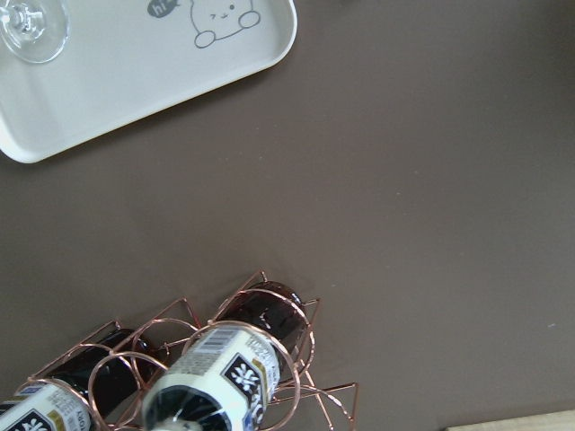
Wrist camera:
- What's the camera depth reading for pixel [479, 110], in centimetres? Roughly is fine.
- ~33 cm
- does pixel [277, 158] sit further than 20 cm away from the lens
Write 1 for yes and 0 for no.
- 1
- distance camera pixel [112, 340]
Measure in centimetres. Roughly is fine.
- ~41 cm
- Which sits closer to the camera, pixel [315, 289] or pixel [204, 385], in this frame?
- pixel [204, 385]
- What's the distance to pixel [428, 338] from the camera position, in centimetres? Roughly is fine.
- ~38 cm
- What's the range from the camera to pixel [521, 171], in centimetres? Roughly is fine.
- ~33 cm
